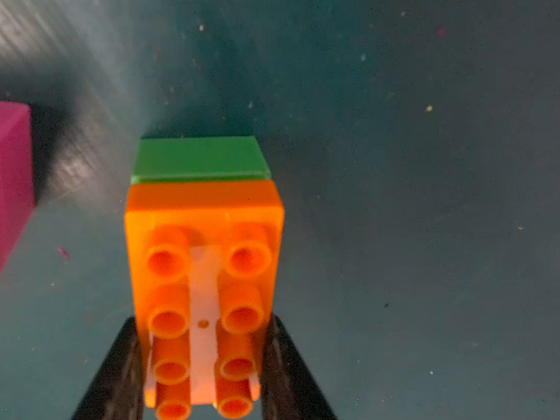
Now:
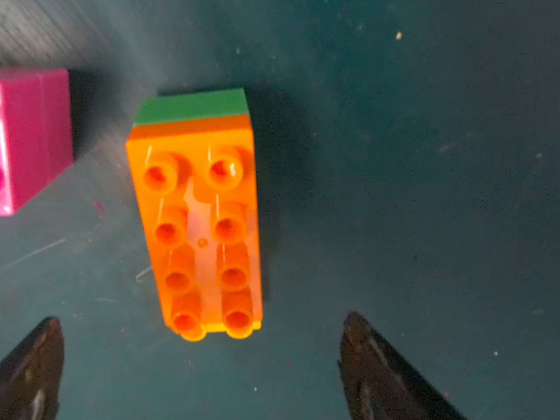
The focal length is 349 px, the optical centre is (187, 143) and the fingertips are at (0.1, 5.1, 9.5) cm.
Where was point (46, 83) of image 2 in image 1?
[2, 146]
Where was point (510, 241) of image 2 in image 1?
[472, 294]
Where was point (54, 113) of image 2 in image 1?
[12, 169]
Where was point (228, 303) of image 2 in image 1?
[227, 390]
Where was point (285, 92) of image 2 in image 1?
[298, 153]
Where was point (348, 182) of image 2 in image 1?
[343, 241]
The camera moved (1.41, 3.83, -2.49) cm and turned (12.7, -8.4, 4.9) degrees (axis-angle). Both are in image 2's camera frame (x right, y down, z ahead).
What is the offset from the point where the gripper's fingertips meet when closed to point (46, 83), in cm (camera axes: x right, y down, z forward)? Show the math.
Same point in image 1: (2, 146)
Lens distortion: small
Without the rotation = (2, 146) rotated by (-12.7, 8.4, -4.9) degrees = (63, 235)
Parallax in y = 235 − 83 = 152 px
Pixels from centre = 235 − 143 = 92 px
Depth = (focal length × move down − pixels from centre × move ahead) / parallax = (349 × 3.83 − 92 × (-2.49)) / 152 = (1336.67 − (-229.08)) / 152 = 1565.75 / 152 = 10.3 cm
Right of the camera ≈ -4.2 cm
Down from the camera ≈ -1.6 cm
Offset = (right, down, depth) − fingertips = (-4.2, -1.6, 10.3) − (0.1, 5.1, 9.5) = (-4.3, -6.7, 0.8) cm
Would closing now pinch that exact spot? no
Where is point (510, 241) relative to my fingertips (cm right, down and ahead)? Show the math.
Same point in image 1: (472, 294)
Lens distortion: small
Without the rotation = (472, 294) rotated by (-12.7, 8.4, -4.9) degrees = (643, 397)
Parallax in y = 397 − 241 = 156 px
Pixels from centre = 397 − 143 = 254 px
Depth = (focal length × move down − pixels from centre × move ahead) / parallax = (349 × 3.83 − 254 × (-2.49)) / 156 = (1336.67 − (-632.46)) / 156 = 1969.13 / 156 = 12.6 cm
Right of the camera ≈ 11.7 cm
Down from the camera ≈ 3.3 cm
Offset = (right, down, depth) − fingertips = (11.7, 3.3, 12.6) − (0.1, 5.1, 9.5) = (11.6, -1.8, 3.1) cm
Would closing now pinch that exact spot? no
